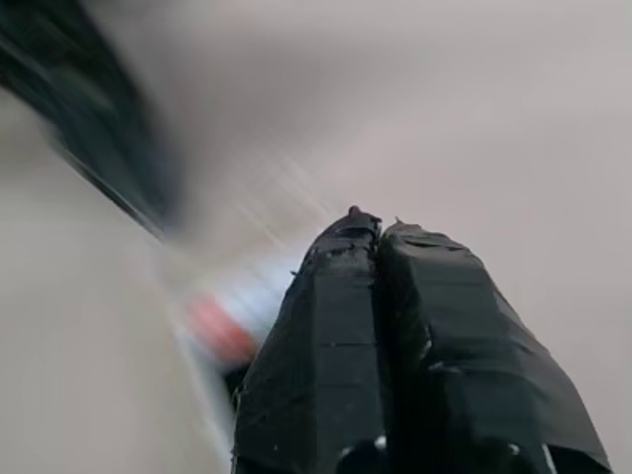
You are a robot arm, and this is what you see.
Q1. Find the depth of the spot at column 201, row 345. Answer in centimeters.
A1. 18 cm

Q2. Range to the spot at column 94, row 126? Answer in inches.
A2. 8 in

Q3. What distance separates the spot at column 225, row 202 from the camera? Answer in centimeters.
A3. 20 cm

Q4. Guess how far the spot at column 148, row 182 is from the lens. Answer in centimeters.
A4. 20 cm

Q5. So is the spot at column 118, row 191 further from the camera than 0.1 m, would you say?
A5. yes

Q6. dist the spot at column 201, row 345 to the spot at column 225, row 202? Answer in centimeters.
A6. 5 cm

